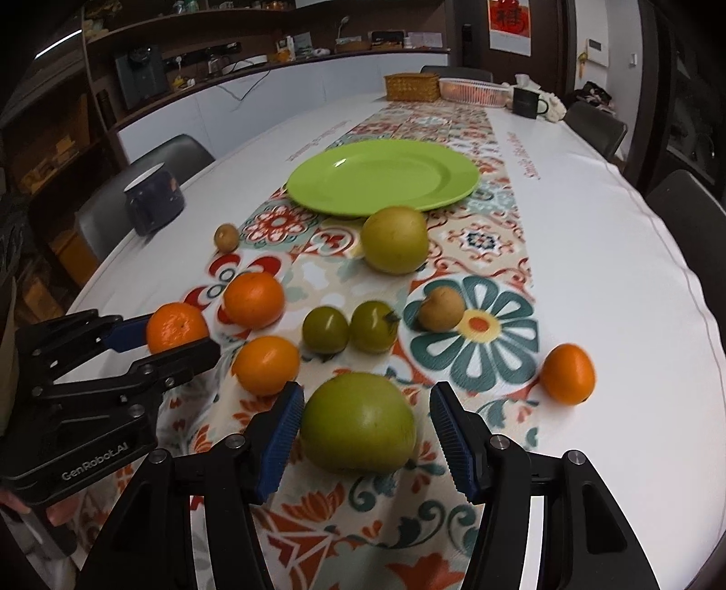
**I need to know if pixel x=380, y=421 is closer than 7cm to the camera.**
No.

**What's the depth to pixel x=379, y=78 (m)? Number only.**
1.432

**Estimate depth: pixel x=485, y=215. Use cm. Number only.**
24.8

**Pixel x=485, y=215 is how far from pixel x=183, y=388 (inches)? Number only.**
11.9

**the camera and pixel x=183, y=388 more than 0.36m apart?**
No.

